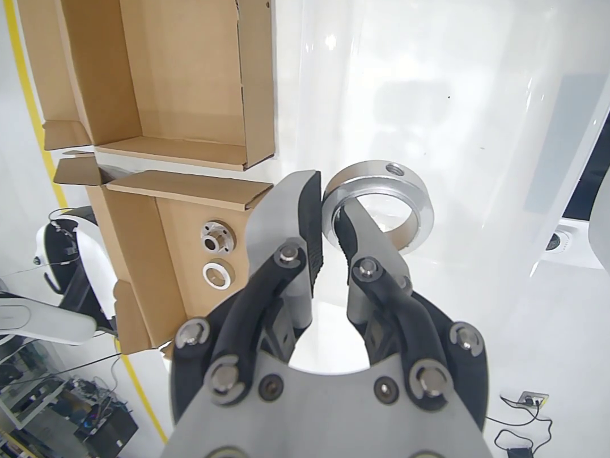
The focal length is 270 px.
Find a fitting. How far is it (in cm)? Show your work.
Location: (219, 234)
Opposite edges: (201, 236), (234, 238)
Span in the image = sqrt((234 - 201)^2 + (238 - 236)^2) = 33 px
Actual span ≈ 4.6 cm
Distance = focal length * actual span / span in the image = 270 * 4.6 / 33 = 37.6 cm
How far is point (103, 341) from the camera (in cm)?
217.7
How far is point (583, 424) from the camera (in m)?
1.240
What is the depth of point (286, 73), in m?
0.289
